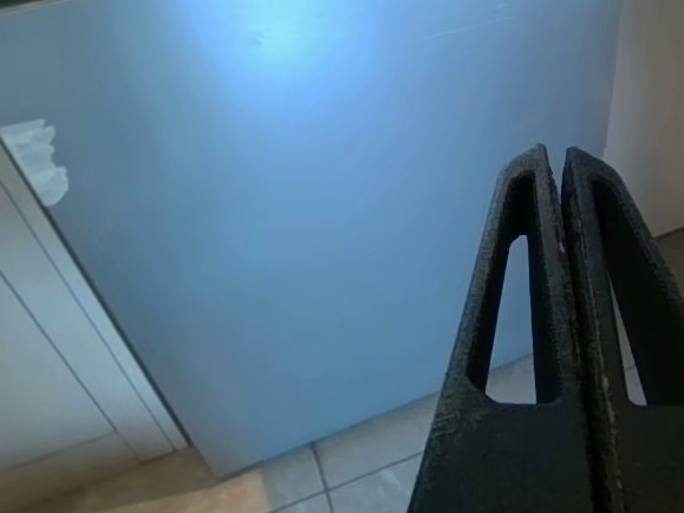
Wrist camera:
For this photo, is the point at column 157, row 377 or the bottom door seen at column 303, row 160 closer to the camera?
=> bottom door seen at column 303, row 160
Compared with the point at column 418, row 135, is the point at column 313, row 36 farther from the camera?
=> no
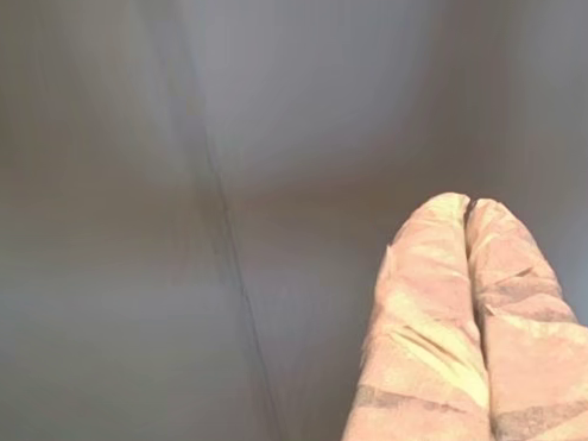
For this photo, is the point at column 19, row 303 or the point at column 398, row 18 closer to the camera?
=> point at column 398, row 18
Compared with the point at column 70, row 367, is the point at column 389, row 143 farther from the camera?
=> no
